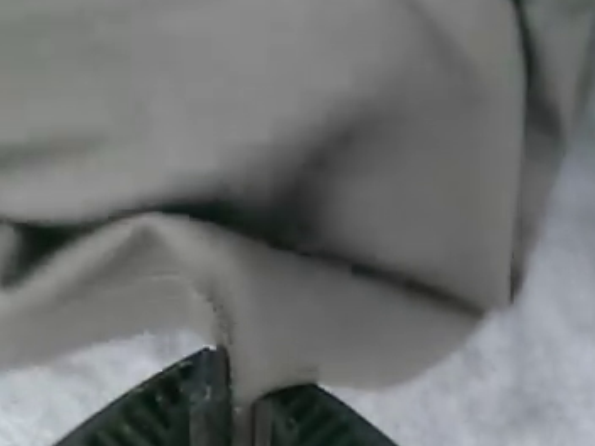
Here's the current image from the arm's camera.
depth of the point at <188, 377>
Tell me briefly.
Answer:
12.1 centimeters from the camera.
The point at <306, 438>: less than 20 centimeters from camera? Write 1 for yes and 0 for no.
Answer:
1
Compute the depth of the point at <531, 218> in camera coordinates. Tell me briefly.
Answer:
The depth is 14.7 centimeters.
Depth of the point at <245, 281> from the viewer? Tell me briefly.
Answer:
Looks like 13.1 centimeters.
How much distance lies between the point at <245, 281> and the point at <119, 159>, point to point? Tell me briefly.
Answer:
Somewhere around 3.0 centimeters.
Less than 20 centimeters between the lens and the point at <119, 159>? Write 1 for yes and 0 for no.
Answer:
1
